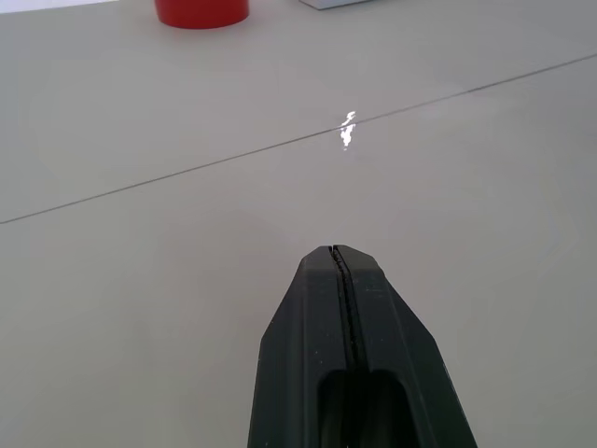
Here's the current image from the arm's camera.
1. Give me the depth of the point at 363,278. I need it in mm.
approximately 72 mm
2. Find the distance between the point at 171,175 and the camera. I need it in mm.
approximately 243 mm
3. Range to the point at 269,364 (mm)?
approximately 61 mm
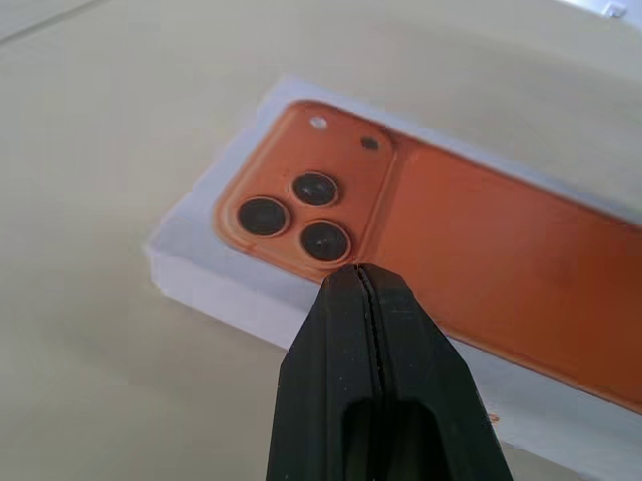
4. Give me the depth of the point at 171,243. I need it in mm.
approximately 106 mm
5. Find the distance between the point at 219,199 and the camera. I need it in mm.
approximately 112 mm
6. Range to the point at 298,271 (mm)?
approximately 103 mm
